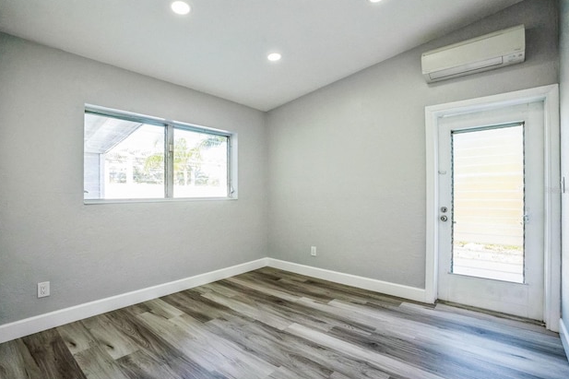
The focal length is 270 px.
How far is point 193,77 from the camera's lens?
126 inches

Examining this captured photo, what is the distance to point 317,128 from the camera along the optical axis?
3898 millimetres

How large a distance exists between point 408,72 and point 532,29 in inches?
41.2

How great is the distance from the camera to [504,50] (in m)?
2.42

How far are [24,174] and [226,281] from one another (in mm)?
2437

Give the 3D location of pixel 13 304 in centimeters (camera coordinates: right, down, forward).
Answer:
(-225, 96, 224)

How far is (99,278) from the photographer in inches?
106

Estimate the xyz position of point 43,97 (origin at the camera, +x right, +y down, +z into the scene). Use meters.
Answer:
(-2.15, -0.82, 2.41)

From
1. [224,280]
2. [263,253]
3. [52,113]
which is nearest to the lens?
[52,113]

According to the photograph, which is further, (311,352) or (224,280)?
(224,280)

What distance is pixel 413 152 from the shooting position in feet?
10.1

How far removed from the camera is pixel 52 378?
1.77 metres

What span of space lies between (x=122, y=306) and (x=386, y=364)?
2590mm

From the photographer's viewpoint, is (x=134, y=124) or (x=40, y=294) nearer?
(x=40, y=294)

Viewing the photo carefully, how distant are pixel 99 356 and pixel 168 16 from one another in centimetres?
268

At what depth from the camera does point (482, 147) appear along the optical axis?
109 inches

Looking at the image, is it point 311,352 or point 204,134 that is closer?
point 311,352

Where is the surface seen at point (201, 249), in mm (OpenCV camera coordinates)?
(-1099, 793, 3591)

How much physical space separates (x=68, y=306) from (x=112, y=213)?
92cm

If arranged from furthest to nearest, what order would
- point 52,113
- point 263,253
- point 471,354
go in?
1. point 263,253
2. point 52,113
3. point 471,354

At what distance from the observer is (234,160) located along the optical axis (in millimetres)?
4119

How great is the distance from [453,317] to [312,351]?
59.0 inches

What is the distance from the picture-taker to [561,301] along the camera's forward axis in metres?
2.29
